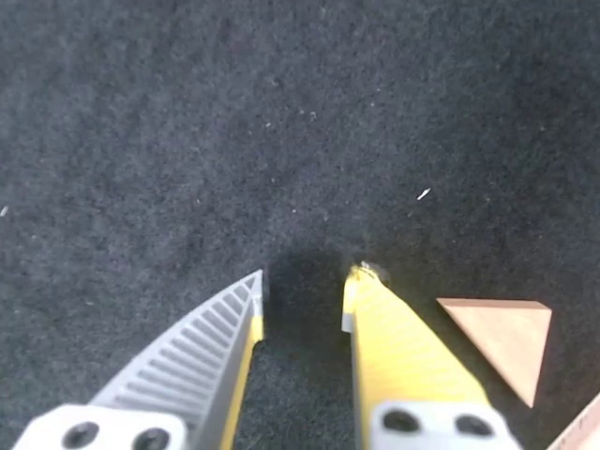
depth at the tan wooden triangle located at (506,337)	13 cm
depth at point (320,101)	12 cm
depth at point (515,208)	13 cm
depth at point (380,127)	12 cm
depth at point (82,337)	13 cm
